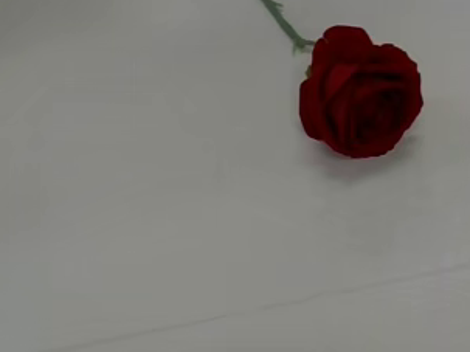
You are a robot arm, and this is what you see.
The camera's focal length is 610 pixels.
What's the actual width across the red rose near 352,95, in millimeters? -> 83
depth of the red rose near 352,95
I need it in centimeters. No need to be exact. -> 42
